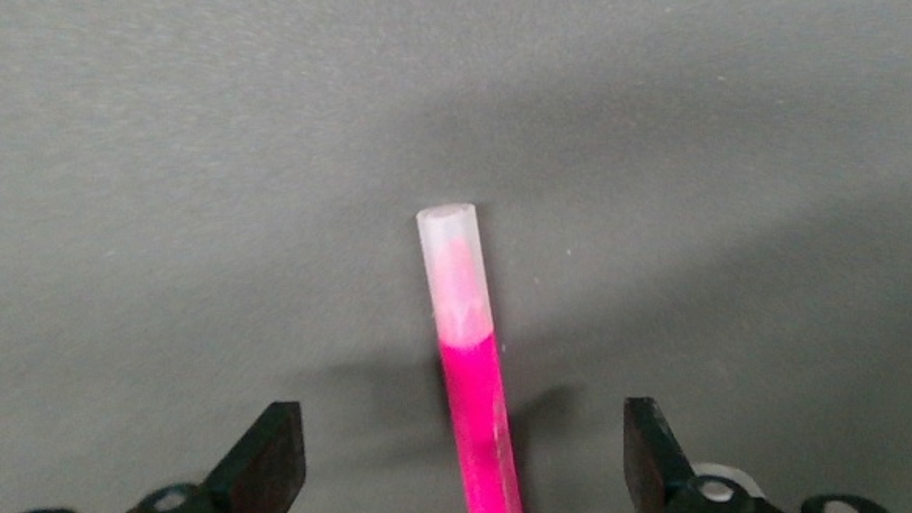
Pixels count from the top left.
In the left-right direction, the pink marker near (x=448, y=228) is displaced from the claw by 0.4 cm left.
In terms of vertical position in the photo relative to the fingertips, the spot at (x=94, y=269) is further up.
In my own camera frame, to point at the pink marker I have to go up.
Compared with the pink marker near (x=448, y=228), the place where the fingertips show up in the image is lower.
